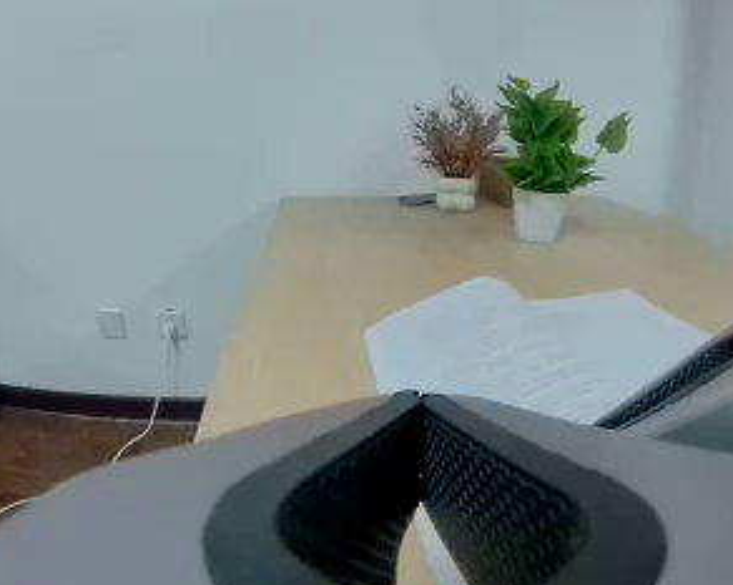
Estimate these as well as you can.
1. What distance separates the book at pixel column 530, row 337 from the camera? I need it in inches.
13.7
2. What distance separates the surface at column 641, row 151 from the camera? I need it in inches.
41.3
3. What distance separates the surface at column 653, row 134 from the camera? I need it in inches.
40.4
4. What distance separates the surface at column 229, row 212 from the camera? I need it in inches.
39.0
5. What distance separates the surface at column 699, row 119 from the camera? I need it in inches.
40.0
